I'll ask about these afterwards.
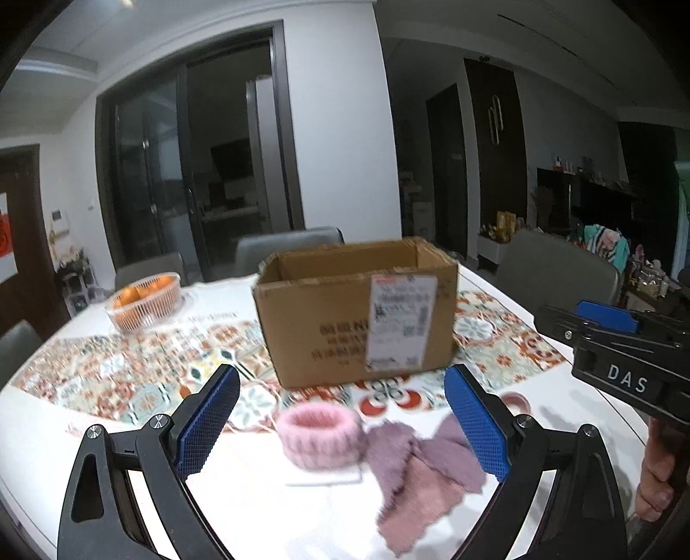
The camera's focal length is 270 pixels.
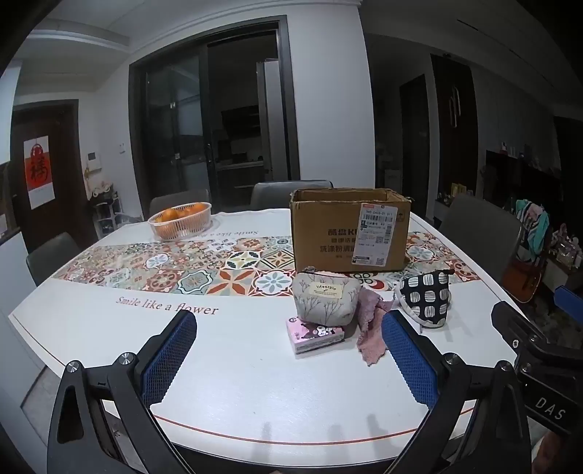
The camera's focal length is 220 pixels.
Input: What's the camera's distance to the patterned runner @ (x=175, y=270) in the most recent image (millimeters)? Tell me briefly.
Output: It's about 514 mm away.
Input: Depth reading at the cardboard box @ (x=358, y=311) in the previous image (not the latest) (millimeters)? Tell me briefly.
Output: It's roughly 285 mm from the lens.
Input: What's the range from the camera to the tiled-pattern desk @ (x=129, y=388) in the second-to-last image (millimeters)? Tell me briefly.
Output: It's 332 mm away.
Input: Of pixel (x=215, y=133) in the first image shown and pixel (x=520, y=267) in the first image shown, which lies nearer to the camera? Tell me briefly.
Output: Should be pixel (x=520, y=267) in the first image shown.
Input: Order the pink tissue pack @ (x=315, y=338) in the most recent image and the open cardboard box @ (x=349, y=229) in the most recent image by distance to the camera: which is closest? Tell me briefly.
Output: I'd say the pink tissue pack.
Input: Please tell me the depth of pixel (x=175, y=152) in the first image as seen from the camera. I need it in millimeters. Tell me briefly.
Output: Roughly 1337 mm.
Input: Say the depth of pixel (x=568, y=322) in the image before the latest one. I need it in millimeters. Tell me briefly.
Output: About 108 mm from the camera.
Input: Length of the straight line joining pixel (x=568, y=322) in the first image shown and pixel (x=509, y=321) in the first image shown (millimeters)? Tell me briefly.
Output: Estimated: 352 mm.
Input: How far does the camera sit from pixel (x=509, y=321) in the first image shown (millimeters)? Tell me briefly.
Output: Depth: 411 mm.
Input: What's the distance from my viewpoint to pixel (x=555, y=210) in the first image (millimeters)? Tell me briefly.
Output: The depth is 2056 mm.
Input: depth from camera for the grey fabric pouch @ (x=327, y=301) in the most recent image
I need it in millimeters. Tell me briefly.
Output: It's 289 mm away.
